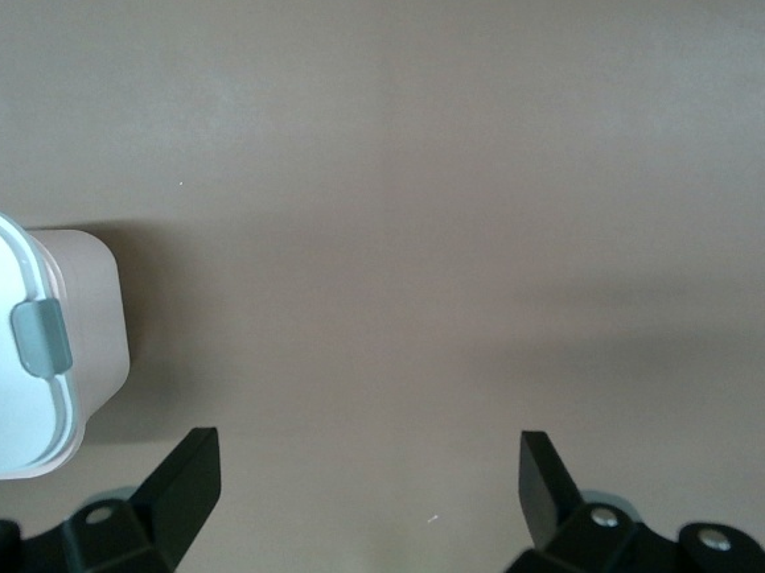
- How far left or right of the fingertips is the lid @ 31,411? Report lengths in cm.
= 30.4 to the left
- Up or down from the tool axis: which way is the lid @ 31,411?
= down
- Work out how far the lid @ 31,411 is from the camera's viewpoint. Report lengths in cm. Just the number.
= 42.5
